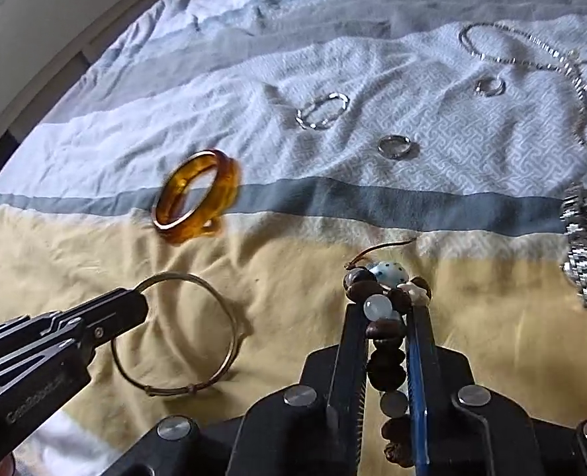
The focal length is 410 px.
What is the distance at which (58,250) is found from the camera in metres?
0.368

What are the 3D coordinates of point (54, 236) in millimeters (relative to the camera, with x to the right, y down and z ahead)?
(-266, 3, 394)

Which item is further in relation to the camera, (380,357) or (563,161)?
(563,161)

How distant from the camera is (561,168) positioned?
167mm

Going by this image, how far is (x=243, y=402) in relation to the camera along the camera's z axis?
0.567 feet

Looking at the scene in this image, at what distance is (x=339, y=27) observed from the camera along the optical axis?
369 mm

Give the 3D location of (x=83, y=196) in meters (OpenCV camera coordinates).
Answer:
(-0.242, -0.042, 0.419)

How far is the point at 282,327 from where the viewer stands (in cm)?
19.1

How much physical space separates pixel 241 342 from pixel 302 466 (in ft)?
0.422

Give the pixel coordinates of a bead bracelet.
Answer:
[388, 291]

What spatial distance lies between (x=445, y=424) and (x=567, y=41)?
10.91 inches

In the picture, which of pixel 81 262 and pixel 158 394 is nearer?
pixel 158 394

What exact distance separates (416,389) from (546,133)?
6.81 inches

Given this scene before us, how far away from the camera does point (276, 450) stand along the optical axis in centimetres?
6.8

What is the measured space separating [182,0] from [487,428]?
1189 mm

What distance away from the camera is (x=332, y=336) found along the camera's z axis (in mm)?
177

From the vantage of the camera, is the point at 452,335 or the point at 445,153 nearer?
the point at 452,335

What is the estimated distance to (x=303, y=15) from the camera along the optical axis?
45.0 centimetres
